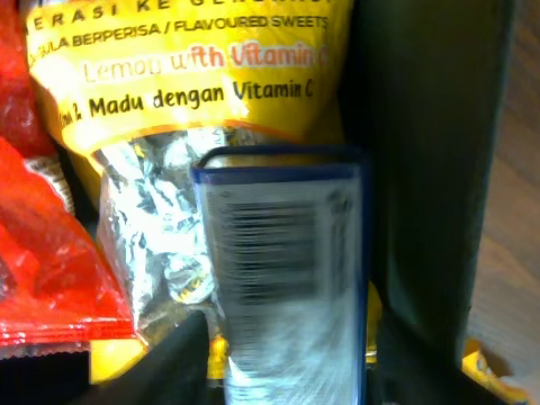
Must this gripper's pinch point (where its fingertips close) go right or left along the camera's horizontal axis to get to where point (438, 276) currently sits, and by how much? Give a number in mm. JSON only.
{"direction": "right", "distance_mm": 33}

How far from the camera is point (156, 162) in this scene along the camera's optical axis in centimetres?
9.8

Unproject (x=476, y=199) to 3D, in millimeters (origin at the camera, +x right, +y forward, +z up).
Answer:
(39, 66, 1)

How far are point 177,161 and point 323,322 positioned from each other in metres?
0.06

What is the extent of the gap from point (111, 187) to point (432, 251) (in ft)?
0.28

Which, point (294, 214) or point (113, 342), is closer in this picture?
point (294, 214)

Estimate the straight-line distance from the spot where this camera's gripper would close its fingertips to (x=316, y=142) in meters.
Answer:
0.05

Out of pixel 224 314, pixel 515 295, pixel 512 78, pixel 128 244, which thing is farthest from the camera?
pixel 515 295

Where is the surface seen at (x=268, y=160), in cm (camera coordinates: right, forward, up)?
(0.0, 7.7, 0.9)

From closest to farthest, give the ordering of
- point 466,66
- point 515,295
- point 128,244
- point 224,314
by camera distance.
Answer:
point 466,66
point 224,314
point 128,244
point 515,295

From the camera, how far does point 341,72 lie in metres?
0.11

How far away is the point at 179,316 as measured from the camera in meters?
0.12

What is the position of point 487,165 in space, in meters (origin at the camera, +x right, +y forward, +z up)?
(0.039, 0.063, 0.007)

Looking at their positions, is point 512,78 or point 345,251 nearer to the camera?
point 345,251

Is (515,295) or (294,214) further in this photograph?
(515,295)

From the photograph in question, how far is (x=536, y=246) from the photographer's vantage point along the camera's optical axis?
0.547 ft

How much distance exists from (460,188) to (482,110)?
1.6 centimetres

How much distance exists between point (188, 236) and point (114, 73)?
0.05 meters

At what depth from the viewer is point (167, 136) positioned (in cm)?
9.5

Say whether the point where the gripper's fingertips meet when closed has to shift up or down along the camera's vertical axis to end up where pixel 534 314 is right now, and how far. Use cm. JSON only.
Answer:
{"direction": "down", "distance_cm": 2.6}

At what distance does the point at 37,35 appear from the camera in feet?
0.31

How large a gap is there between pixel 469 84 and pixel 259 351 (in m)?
0.07

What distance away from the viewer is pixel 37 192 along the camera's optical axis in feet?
0.34

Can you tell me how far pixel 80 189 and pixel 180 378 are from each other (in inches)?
3.18

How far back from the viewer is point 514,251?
0.17 m

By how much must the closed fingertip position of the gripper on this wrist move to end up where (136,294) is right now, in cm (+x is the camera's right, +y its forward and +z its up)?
(-4.6, 2.0, 0.6)

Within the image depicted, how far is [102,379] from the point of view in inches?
5.30
